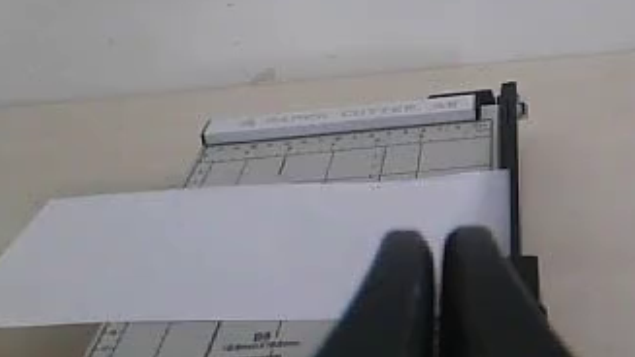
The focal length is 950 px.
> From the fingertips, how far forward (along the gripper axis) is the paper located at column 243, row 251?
Approximately 302 mm.
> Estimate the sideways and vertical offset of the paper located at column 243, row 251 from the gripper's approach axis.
Go 93 mm left and 188 mm down.
